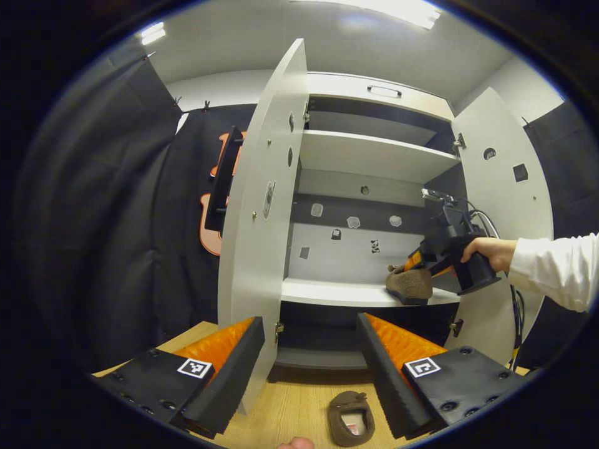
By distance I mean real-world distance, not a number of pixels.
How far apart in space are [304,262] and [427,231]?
49.4cm

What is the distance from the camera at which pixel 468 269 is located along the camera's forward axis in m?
0.269

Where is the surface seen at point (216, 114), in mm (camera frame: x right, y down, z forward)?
(-566, -839, 1067)

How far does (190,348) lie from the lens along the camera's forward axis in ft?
0.269

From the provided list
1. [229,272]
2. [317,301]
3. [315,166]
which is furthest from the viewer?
[315,166]

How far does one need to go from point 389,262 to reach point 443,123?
62.4 cm

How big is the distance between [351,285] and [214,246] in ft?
2.260

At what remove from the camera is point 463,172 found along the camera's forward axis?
0.432 meters

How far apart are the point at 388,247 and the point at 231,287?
63.3 cm

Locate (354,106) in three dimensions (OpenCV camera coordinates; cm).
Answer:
(17.5, -44.5, 53.3)

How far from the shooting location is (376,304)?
0.387 m

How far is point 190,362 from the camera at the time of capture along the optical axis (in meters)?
0.065

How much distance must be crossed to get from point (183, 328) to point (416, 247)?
1338 mm

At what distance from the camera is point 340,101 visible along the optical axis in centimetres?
52.4

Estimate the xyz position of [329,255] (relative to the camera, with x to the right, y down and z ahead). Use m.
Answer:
(0.101, 0.120, 0.671)

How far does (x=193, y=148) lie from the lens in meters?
1.019

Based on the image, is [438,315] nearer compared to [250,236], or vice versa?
[250,236]

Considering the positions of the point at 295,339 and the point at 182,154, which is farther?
the point at 182,154

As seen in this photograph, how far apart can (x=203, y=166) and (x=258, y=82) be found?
884mm

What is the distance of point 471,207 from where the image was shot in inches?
15.47

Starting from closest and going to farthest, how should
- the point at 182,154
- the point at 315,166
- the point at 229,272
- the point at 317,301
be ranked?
the point at 229,272 → the point at 317,301 → the point at 315,166 → the point at 182,154

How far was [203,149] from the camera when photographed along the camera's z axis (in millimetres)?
1028
